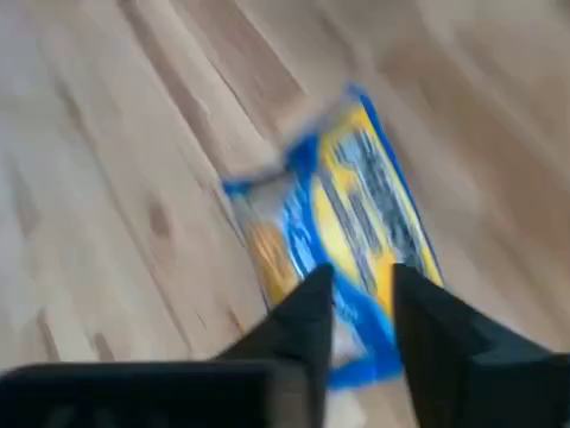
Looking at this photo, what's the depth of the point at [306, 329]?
Estimated at 6.7 centimetres.

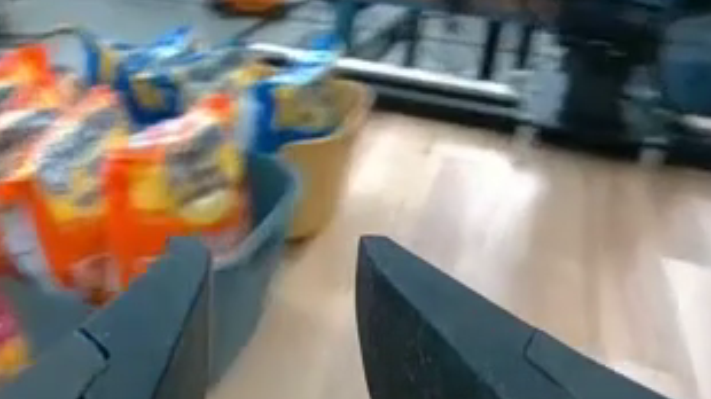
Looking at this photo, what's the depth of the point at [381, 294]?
Estimated at 9.3 centimetres.

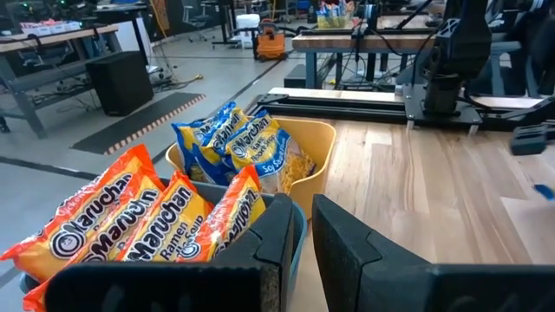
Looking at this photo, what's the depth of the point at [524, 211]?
Estimated at 33.9 centimetres.

